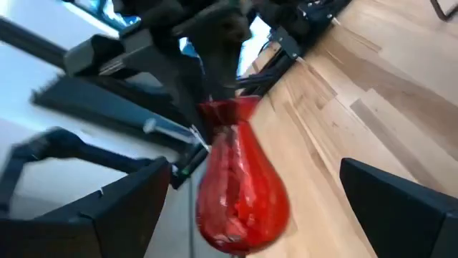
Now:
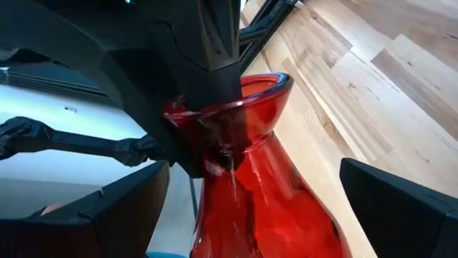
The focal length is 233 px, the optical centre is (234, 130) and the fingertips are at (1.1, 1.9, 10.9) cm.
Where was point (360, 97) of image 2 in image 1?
[340, 133]
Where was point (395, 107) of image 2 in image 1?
[366, 142]
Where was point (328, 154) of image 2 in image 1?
[313, 178]
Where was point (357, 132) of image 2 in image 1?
[337, 161]
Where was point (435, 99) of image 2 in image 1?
[392, 137]
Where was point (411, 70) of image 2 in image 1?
[378, 115]
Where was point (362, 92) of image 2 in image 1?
[342, 129]
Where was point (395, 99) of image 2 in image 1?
[365, 136]
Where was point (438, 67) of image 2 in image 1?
[395, 114]
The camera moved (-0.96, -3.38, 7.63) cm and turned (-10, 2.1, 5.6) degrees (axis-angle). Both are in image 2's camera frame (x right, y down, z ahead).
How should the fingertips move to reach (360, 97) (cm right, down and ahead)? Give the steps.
Match in image 1: (340, 133)
Lens distortion: small
Without the rotation = (340, 133) rotated by (10, -2.1, -5.6) degrees = (329, 82)
Disparity in x = 329 − 360 = -31 px
Pixels from centre = 329 − 234 = 95 px
Depth = (focal length × move right − pixels from centre × move ahead) ÷ disparity = (233 × (-0.96) − 95 × 7.63) ÷ (-31) = (-223.68 − 724.85) ÷ (-31) = -948.53 ÷ (-31) = 30.6 cm
Right of the camera ≈ 16.7 cm
Down from the camera ≈ -4.4 cm
From the fingertips = (right, down, depth) − fingertips = (16.7, -4.4, 30.6) − (1.1, 1.9, 10.9) = (15.6, -6.3, 19.7) cm
Between the fingers? no
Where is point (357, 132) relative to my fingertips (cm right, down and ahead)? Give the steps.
Match in image 1: (337, 161)
Lens distortion: small
Without the rotation = (337, 161) rotated by (10, -2.1, -5.6) degrees = (327, 110)
Disparity in x = 327 − 357 = -30 px
Pixels from centre = 327 − 234 = 93 px
Depth = (focal length × move right − pixels from centre × move ahead) ÷ disparity = (233 × (-0.96) − 93 × 7.63) ÷ (-30) = (-223.68 − 709.59) ÷ (-30) = -933.27 ÷ (-30) = 31.1 cm
Right of the camera ≈ 16.6 cm
Down from the camera ≈ 0.3 cm
From the fingertips = (right, down, depth) − fingertips = (16.6, 0.3, 31.1) − (1.1, 1.9, 10.9) = (15.5, -1.6, 20.2) cm
Between the fingers? no
